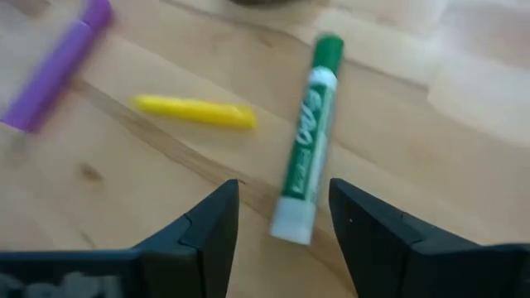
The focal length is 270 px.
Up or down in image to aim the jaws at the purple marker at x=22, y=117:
Up
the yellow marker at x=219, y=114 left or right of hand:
Left
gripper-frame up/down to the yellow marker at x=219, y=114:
2 centimeters up
